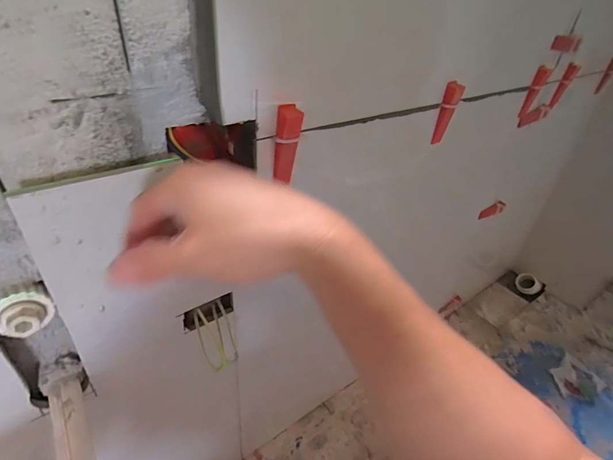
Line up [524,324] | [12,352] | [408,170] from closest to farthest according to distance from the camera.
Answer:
[12,352]
[524,324]
[408,170]

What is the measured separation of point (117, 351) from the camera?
1.183 ft

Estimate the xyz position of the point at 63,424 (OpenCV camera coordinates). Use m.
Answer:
(-0.201, 0.161, 0.304)

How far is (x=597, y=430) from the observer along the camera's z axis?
764 millimetres

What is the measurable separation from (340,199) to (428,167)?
1.236 feet

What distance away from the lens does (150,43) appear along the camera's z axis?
0.26 m

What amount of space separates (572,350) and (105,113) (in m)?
1.09

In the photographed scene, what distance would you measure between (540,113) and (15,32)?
722 mm

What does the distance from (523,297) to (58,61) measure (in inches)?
45.65

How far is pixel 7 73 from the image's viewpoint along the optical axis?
22.3cm

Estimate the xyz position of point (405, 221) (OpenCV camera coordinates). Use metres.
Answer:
(0.362, -0.033, 1.340)

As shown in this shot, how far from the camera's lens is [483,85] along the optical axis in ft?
2.80

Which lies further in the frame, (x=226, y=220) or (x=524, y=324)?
(x=524, y=324)

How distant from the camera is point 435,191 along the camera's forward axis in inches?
46.85

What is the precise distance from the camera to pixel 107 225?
0.28 metres

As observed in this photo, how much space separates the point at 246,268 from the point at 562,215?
129.8 cm

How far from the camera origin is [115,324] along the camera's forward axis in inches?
13.42

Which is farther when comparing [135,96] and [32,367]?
[32,367]

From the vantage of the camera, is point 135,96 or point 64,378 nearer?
point 135,96

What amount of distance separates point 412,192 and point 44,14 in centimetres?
116.2

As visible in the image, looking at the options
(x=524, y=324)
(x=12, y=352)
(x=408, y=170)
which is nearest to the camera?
(x=12, y=352)

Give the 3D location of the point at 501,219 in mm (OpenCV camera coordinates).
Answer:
(539, -29, 1014)

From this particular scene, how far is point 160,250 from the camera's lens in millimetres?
223
